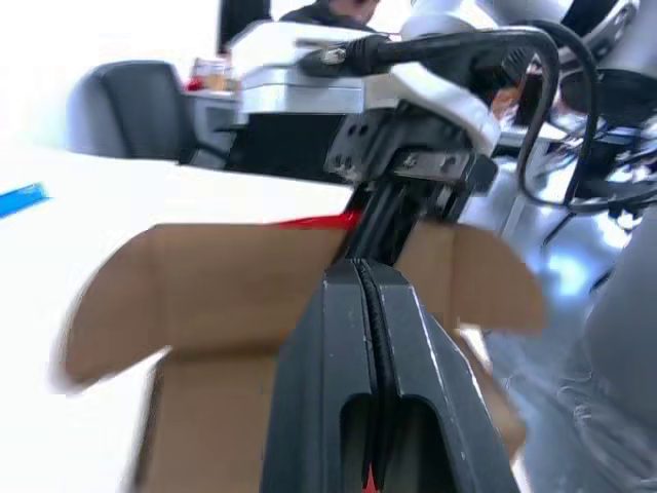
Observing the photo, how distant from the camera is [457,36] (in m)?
0.128

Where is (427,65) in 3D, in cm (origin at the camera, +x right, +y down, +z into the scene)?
(3.7, -6.8, 15.0)

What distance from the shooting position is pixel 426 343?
0.065 meters

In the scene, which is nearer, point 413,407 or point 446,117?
point 413,407

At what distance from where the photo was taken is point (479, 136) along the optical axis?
163 mm

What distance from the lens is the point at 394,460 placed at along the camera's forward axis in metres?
0.063

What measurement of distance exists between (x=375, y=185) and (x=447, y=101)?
46 mm

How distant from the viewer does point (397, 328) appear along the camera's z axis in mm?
66

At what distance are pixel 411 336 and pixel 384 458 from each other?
2.0cm

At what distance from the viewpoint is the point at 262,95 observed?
0.142 m

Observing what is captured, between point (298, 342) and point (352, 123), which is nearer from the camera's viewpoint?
point (298, 342)

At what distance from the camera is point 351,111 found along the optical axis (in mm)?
156

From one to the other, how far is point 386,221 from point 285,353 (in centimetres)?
12.0

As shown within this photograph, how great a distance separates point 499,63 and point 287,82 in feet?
0.266

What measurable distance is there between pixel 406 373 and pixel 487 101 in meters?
0.143

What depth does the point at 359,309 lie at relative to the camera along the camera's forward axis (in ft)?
0.231

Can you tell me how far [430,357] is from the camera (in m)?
0.063

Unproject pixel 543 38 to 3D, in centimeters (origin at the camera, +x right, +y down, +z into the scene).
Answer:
(7.3, -7.1, 13.5)

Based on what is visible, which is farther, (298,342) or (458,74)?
(458,74)

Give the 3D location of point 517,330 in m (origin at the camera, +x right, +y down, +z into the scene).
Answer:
(0.092, 0.040, 0.195)

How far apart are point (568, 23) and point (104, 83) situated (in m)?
1.024
